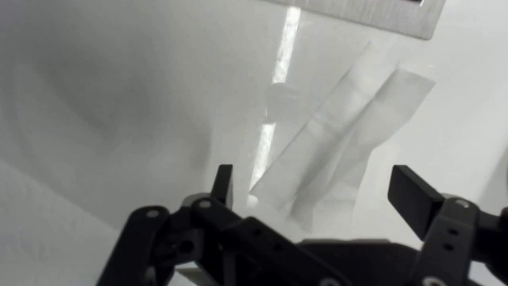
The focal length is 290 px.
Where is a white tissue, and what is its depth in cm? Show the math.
Position in the image: (353, 115)
Edge pixels: (290, 220), (396, 63)
Apparent span = sqrt((396 - 290)^2 + (220 - 63)^2) = 189 px
Real span: about 12.8 cm
Depth = focal length * real span / apparent span = 290 * 12.8 / 189 = 19.6 cm
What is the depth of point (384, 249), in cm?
9.3
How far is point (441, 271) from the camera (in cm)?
7.3
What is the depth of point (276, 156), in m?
0.19
